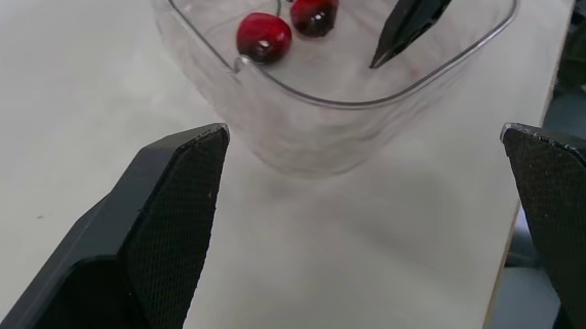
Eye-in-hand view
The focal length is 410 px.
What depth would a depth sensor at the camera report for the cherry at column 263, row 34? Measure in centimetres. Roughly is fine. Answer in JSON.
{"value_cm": 22}
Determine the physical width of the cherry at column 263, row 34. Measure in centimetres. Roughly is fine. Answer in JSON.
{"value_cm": 3}
